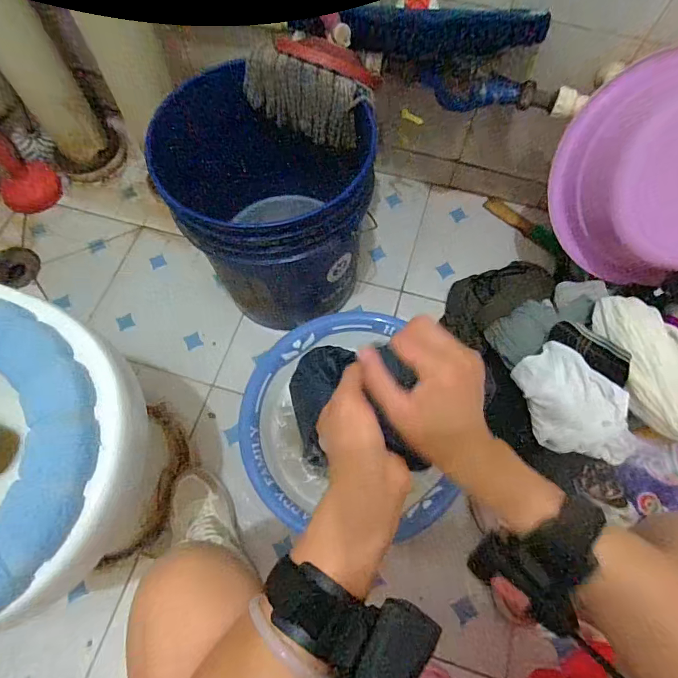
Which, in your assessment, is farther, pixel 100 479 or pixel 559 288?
pixel 559 288

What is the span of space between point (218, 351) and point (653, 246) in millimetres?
739

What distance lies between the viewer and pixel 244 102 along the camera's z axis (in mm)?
641

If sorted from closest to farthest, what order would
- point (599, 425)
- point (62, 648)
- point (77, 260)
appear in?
point (599, 425), point (62, 648), point (77, 260)

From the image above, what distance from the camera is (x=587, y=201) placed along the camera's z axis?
654mm

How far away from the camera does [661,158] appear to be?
1.884 ft

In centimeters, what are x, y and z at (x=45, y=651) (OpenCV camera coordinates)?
(-44.3, 47.2, 64.5)

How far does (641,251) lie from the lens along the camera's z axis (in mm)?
623

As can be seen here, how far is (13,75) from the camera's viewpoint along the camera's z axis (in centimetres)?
82.7

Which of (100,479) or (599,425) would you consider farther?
(599,425)

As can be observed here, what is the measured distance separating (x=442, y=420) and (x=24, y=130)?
112.6 centimetres

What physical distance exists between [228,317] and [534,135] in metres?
0.67

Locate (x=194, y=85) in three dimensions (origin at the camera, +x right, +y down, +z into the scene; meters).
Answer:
(-0.197, -0.346, 0.583)

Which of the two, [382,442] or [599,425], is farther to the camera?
[599,425]

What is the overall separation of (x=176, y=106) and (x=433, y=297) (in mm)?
572

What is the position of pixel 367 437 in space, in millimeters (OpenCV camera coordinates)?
(19, 66, 285)

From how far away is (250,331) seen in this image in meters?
0.85

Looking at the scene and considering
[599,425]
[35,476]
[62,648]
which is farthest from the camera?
[62,648]

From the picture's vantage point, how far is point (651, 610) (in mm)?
241

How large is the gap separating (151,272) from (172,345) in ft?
0.61

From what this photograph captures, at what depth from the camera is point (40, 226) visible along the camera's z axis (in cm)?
94.9

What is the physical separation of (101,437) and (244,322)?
47.5 centimetres

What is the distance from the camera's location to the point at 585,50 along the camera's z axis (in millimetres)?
663
